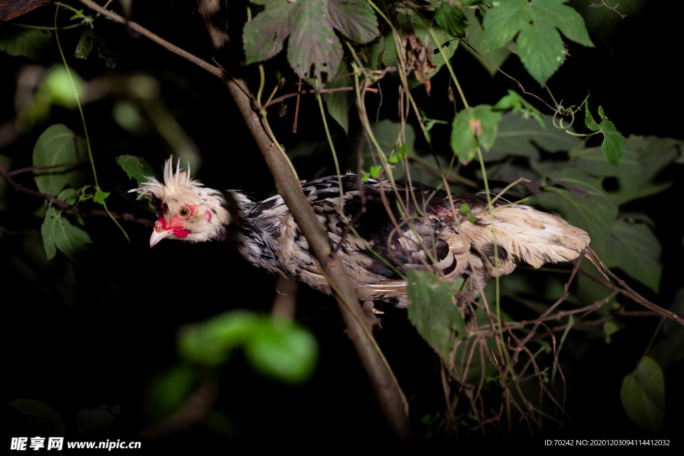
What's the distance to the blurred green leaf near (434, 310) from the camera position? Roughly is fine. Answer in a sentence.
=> The blurred green leaf near (434, 310) appears at a camera distance of 15in.
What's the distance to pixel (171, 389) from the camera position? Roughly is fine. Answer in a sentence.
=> Pixel (171, 389) appears at a camera distance of 11in.
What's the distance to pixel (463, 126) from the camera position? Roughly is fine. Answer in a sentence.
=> Pixel (463, 126) appears at a camera distance of 14in.
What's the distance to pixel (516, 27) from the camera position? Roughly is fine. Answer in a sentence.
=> Pixel (516, 27) appears at a camera distance of 14in.
